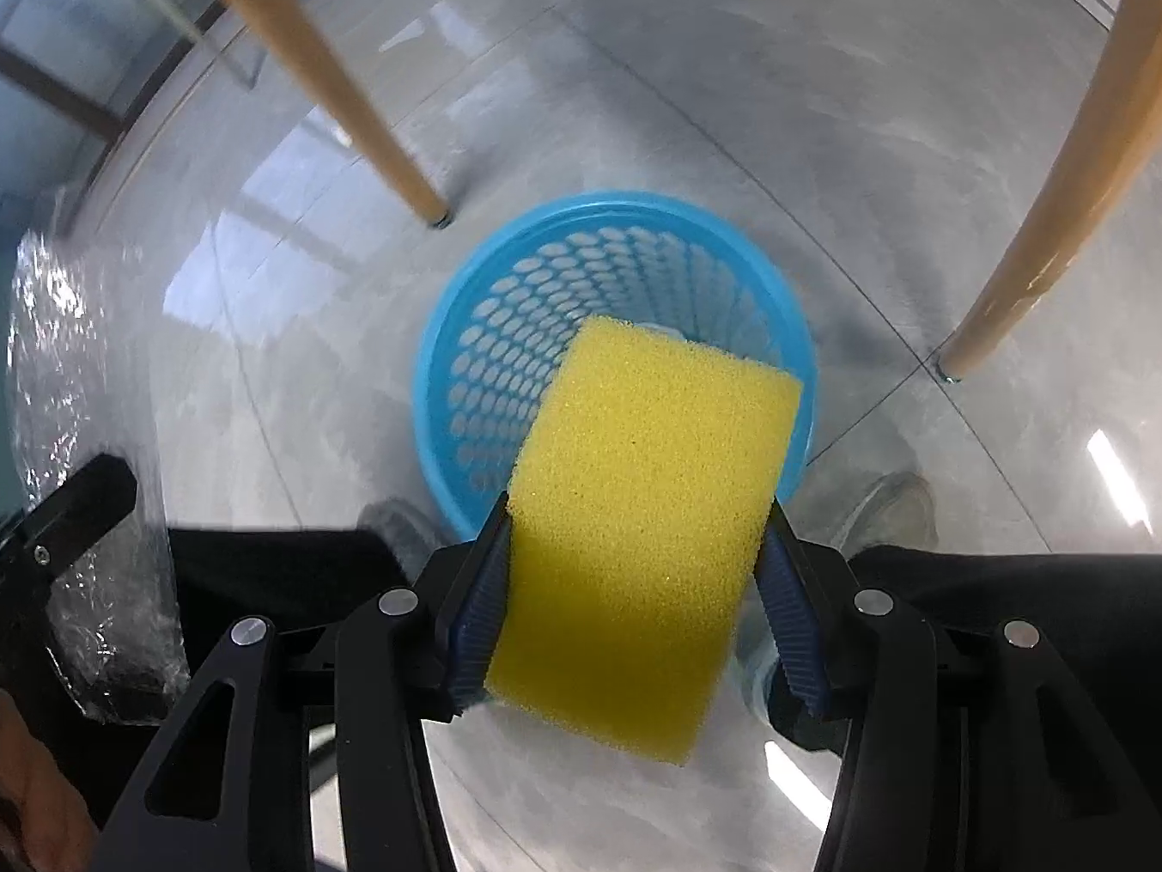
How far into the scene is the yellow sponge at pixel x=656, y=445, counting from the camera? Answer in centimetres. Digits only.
11.2
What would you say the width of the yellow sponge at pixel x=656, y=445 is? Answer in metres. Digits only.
0.052
